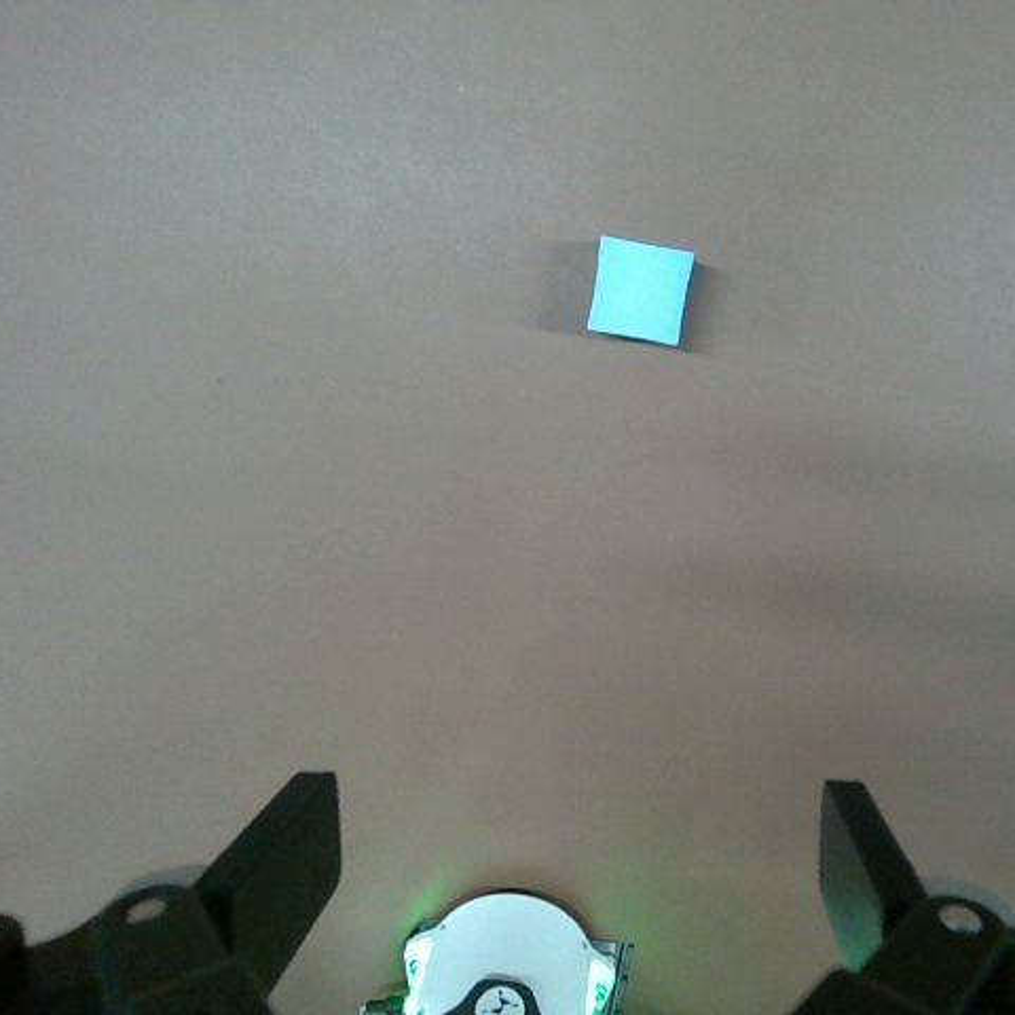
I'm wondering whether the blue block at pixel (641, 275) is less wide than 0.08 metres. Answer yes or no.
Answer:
yes
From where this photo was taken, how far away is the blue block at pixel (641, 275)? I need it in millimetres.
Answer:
about 525 millimetres
